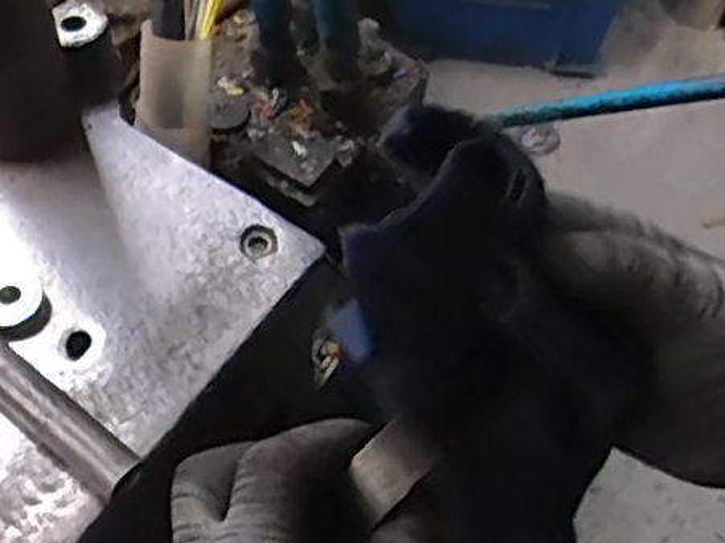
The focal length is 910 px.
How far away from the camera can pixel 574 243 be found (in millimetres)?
297

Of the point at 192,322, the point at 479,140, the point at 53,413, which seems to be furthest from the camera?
the point at 192,322

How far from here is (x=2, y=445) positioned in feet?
1.292

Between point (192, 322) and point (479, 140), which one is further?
point (192, 322)

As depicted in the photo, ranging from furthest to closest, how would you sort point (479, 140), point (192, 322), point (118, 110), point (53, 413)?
point (118, 110) → point (192, 322) → point (53, 413) → point (479, 140)

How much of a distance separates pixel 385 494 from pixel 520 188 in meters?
0.118

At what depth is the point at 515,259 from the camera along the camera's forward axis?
0.922ft

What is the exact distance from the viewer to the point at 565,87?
3.818ft

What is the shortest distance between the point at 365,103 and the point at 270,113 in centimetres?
6.6

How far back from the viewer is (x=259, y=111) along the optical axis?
62.2 centimetres

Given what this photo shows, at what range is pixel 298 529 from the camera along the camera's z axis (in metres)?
0.292

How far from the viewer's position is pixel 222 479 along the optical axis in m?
0.315

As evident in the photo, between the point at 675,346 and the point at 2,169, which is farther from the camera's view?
the point at 2,169

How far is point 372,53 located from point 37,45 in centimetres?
28.0

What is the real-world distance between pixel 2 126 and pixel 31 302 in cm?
10.2

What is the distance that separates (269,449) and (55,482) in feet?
0.446

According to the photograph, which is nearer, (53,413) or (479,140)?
(479,140)

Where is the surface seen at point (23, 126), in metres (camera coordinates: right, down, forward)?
(-0.180, -0.077, 0.469)

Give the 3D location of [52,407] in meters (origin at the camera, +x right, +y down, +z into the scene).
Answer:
(-0.135, 0.058, 0.390)

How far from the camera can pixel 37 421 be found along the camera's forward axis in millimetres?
387

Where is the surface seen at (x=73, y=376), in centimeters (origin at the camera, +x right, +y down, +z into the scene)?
(-13.4, 4.8, 41.7)

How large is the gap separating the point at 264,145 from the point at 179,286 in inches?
7.26

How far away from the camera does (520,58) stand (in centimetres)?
114.2
